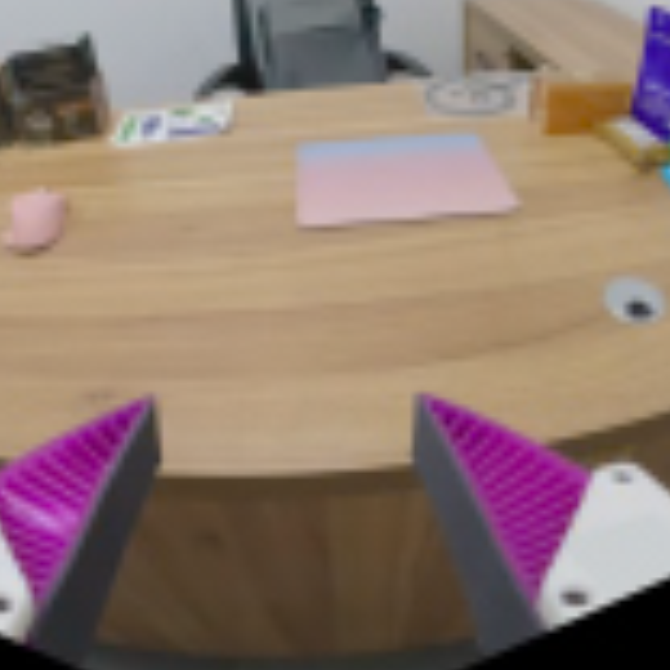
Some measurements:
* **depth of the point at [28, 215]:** 61.1 centimeters
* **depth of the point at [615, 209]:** 60.8 centimeters
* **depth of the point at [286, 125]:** 82.8 centimeters
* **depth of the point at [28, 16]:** 166.6 centimeters
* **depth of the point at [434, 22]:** 186.1 centimeters
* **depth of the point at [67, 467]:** 12.0 centimeters
